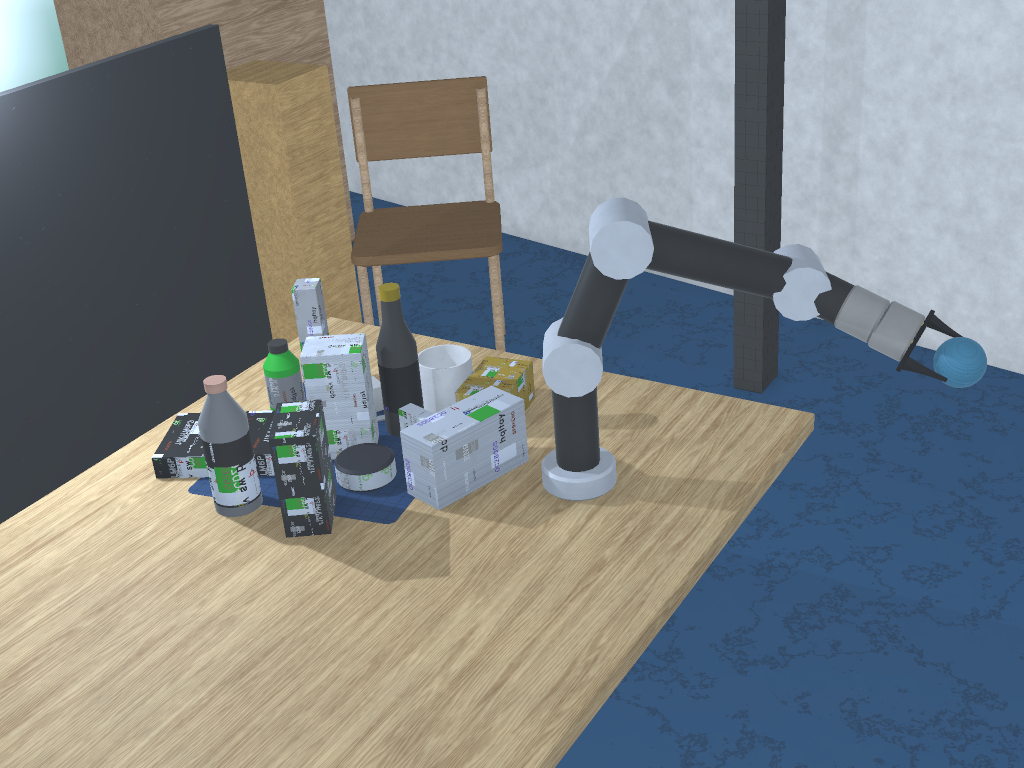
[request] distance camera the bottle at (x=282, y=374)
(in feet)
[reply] Approx. 6.6 feet.
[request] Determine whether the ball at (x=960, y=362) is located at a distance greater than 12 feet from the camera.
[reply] No.
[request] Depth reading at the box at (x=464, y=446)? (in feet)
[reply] Approx. 5.9 feet.
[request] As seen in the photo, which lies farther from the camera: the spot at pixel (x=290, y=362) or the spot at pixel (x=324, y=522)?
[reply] The spot at pixel (x=290, y=362).
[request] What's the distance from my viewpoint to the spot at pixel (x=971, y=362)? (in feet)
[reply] Approx. 5.5 feet.
